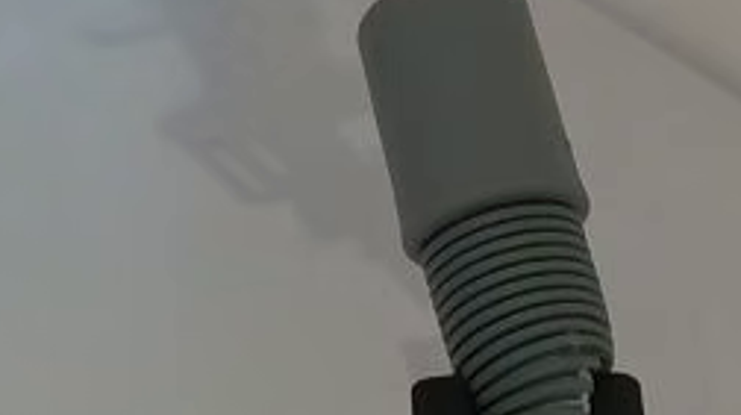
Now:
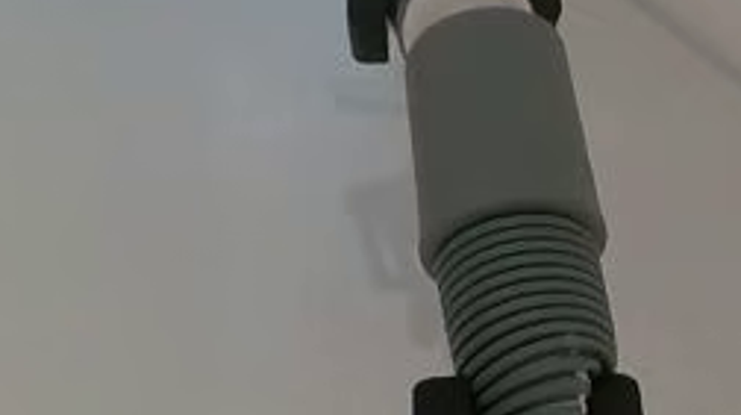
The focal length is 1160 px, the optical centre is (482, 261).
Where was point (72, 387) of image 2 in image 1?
out of view
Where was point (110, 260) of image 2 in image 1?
out of view
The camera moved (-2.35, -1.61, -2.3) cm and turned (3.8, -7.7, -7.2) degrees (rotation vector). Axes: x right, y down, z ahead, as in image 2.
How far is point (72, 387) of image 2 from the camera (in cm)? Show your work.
In image 1: out of view, so can't triangulate
Depth ≈ 36.3 cm
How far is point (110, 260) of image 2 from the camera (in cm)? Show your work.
In image 1: out of view, so can't triangulate
Depth ≈ 41.9 cm
